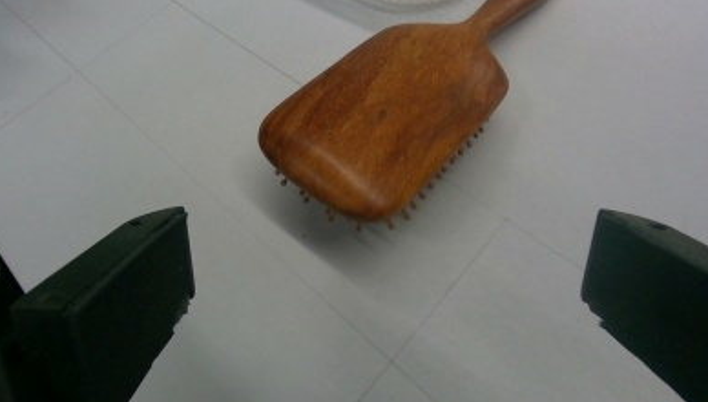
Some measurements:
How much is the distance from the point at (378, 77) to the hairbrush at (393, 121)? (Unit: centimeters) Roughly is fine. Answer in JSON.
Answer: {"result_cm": 3}
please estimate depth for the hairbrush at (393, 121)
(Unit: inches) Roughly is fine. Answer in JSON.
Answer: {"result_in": 7}
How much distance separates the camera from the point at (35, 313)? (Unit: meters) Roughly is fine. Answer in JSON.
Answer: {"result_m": 0.05}
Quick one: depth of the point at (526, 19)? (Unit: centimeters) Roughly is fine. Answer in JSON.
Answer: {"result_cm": 27}
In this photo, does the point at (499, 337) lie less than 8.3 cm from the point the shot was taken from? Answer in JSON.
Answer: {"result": false}
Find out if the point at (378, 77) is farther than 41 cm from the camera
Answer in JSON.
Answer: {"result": false}
